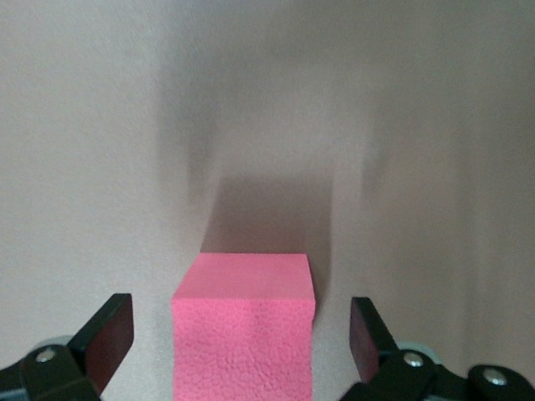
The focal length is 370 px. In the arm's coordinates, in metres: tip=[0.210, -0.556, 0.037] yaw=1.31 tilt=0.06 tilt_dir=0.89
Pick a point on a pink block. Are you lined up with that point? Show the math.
Pink block: pixel (242, 306)
Spot straight below the gripper: (242, 315)
Gap right in the picture ≈ 0.000 m
Gap up in the picture ≈ 0.010 m
Picture right, in the arm's axes = (cos(yaw), sin(yaw)) = (cos(1.31), sin(1.31)) = (0.258, 0.966)
Picture up, in the arm's axes = (-sin(yaw), cos(yaw)) = (-0.966, 0.258)
Move = gap right × picture right + gap up × picture up = 0.000 × (0.258, 0.966) + 0.010 × (-0.966, 0.258) = (-0.010, 0.003) m
New position = tip + move = (0.210, -0.556) + (-0.010, 0.003) = (0.200, -0.553) m
Distance to move = √((-0.010)² + 0.003²) = 0.010 m
Lined up (within 0.02 m)? 0.010 < 0.02, so yes
